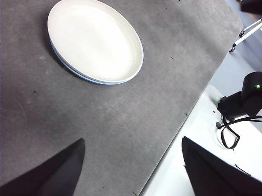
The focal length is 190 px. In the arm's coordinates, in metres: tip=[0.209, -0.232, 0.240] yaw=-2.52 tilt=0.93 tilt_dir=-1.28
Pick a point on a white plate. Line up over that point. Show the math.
White plate: at (95, 39)
Where the gripper would land: (81, 176)
Gap right in the picture ≈ -0.010 m (measured parallel to the ground, though from here the point appears right of the landing spot)
Gap up in the picture ≈ 0.276 m
Picture right, in the arm's axes = (cos(yaw), sin(yaw)) = (cos(-2.52), sin(-2.52)) = (-0.813, -0.582)
Picture up, in the arm's axes = (-sin(yaw), cos(yaw)) = (0.582, -0.813)
Move = gap right × picture right + gap up × picture up = -0.010 × (-0.813, -0.582) + 0.276 × (0.582, -0.813) = (0.169, -0.219) m
Target = tip + move = (0.209, -0.232) + (0.169, -0.219) = (0.378, -0.451) m
Length of the move = √(0.169² + (-0.219)²) = 0.277 m
Lined up to begin with (within 0.02 m)? 0.277 ≥ 0.02, so no
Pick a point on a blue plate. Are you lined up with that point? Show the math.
Blue plate: at (67, 67)
Where the gripper would land: (81, 176)
Gap right in the picture ≈ -0.054 m
Gap up in the picture ≈ 0.182 m
Picture right, in the arm's axes = (cos(yaw), sin(yaw)) = (cos(-2.52), sin(-2.52)) = (-0.813, -0.582)
Picture up, in the arm's axes = (-sin(yaw), cos(yaw)) = (0.582, -0.813)
Move = gap right × picture right + gap up × picture up = -0.054 × (-0.813, -0.582) + 0.182 × (0.582, -0.813) = (0.150, -0.117) m
Target = tip + move = (0.209, -0.232) + (0.150, -0.117) = (0.359, -0.349) m
Length of the move = √(0.150² + (-0.117)²) = 0.190 m
Lined up (within 0.02 m)? 0.190 ≥ 0.02, so no
